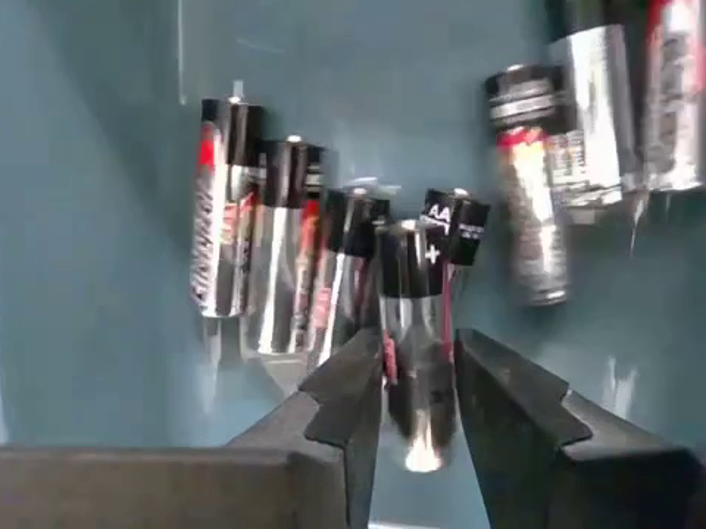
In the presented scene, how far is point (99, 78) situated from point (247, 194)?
3.7cm

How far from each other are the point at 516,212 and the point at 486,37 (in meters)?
0.039

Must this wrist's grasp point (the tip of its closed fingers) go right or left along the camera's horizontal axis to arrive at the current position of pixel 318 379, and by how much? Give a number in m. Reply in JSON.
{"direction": "left", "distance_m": 0.022}

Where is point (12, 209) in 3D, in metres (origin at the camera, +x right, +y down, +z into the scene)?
(-0.059, -0.010, 0.085)

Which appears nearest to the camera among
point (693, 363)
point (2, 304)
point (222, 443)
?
point (2, 304)

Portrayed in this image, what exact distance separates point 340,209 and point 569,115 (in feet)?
0.168

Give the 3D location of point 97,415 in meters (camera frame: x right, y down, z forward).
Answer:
(-0.054, 0.032, 0.104)

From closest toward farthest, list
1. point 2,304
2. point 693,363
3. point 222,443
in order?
point 2,304 → point 693,363 → point 222,443

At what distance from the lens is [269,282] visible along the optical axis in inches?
4.41

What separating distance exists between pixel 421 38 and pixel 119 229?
78 millimetres

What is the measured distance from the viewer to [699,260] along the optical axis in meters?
0.101

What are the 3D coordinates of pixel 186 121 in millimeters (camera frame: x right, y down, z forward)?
(-40, -35, 117)

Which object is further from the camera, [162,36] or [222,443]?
[222,443]

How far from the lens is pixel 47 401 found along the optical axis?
0.305 ft

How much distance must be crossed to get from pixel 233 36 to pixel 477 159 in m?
0.063

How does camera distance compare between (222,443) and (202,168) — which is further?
(222,443)

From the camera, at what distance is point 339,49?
0.108 metres

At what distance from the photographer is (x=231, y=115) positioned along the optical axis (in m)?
0.107

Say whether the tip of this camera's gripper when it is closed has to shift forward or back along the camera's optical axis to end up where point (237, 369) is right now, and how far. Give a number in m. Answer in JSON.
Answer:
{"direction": "forward", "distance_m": 0.020}

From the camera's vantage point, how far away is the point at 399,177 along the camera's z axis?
0.111m

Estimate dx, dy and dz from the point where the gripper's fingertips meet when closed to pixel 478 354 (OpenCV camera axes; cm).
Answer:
(0.7, -0.3, -2.0)

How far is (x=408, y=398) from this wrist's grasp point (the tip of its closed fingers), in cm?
1.2

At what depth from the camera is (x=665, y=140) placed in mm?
88

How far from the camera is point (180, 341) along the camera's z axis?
0.412 feet

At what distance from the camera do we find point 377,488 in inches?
5.08

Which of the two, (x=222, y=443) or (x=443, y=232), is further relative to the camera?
(x=222, y=443)

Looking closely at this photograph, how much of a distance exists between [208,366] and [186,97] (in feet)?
0.225
